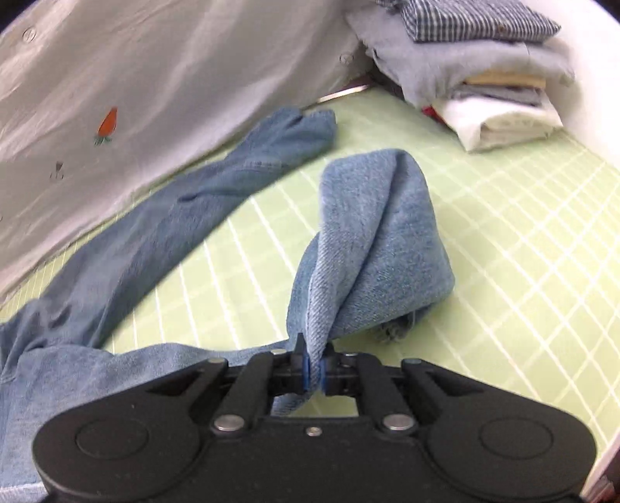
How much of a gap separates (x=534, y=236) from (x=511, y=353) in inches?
5.54

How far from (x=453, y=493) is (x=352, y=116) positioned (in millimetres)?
503

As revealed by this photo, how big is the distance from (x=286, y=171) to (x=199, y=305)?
0.676 feet

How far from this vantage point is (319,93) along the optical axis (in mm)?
463

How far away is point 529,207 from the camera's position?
26.9cm

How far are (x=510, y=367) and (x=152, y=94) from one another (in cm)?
55.2

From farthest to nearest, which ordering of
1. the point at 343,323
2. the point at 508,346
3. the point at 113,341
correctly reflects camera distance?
the point at 113,341
the point at 508,346
the point at 343,323

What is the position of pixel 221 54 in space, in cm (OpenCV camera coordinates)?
(-14.4, -32.3, 33.1)

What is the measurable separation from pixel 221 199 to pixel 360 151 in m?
0.198

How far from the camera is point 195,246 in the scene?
322 millimetres

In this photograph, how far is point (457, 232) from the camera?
0.267m

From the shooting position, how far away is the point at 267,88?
0.408m

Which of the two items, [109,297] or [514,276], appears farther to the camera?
[109,297]

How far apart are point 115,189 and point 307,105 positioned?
0.383 meters

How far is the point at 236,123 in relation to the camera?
1.396ft

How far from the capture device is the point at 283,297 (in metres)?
0.260

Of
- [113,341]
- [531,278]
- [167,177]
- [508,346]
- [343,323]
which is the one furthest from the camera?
[167,177]

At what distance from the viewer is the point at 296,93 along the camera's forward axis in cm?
44.2

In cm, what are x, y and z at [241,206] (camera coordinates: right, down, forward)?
(-9.4, -7.6, 34.7)

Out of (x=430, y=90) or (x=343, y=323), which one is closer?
(x=343, y=323)

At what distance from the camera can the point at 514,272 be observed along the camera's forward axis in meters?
0.228

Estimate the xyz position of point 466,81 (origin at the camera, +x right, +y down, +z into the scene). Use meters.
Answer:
(0.198, -0.245, 0.284)
